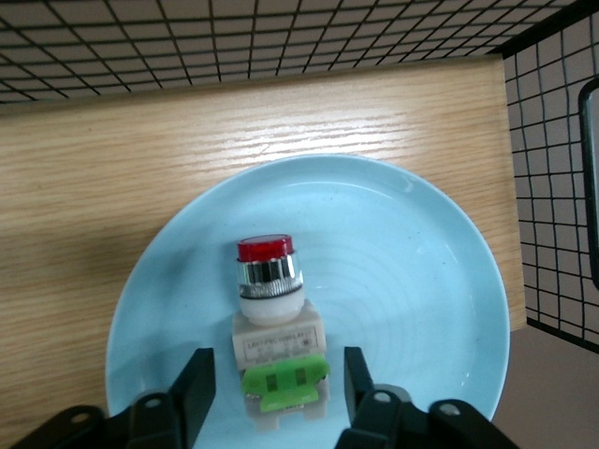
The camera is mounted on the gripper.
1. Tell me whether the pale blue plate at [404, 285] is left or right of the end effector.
For the pale blue plate at [404, 285], it's right.
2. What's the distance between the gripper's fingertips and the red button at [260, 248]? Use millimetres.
About 55 mm straight-line.
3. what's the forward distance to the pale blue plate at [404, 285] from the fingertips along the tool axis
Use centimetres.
Approximately 2.4 cm.
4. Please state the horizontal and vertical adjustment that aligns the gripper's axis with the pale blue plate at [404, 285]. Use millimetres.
It's 62 mm to the right and 31 mm up in the gripper's frame.
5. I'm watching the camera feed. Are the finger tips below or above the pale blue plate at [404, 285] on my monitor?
In the image, the finger tips are below the pale blue plate at [404, 285].
